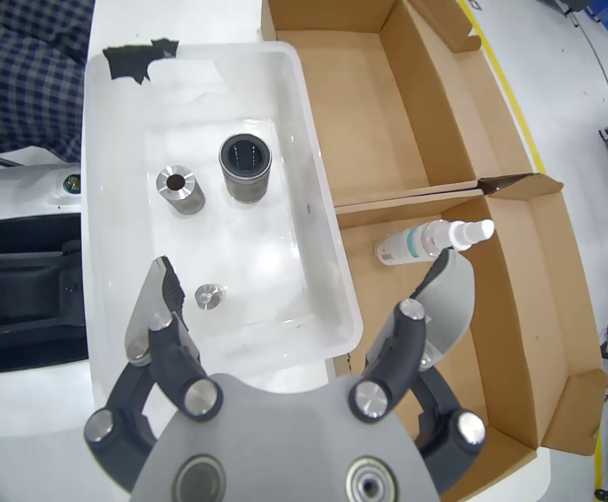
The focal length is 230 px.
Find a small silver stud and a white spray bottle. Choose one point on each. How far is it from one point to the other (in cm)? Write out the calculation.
Small silver stud: at (209, 295), depth ≈ 21.7 cm
White spray bottle: at (428, 239), depth ≈ 20.8 cm
Offset across the image ≈ 21.5 cm
Depth offset = 21.7 - 20.8 = 0.9 cm
Total distance = √(offset across the image² + depth offset²) = √(21.5² + 0.9²) = 21.5 cm
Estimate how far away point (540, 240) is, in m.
0.35
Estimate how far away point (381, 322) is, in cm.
28.1
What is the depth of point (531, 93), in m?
1.28
